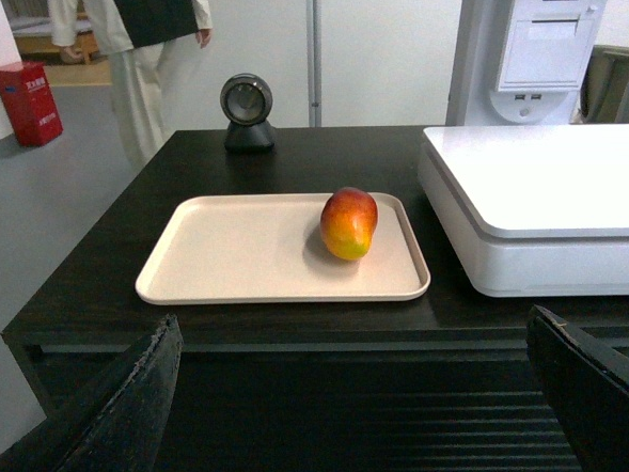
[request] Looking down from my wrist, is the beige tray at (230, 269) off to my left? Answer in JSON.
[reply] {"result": true}
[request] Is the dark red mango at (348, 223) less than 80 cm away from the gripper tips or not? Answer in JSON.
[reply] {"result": true}
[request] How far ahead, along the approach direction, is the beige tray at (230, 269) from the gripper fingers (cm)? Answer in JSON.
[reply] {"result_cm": 31}
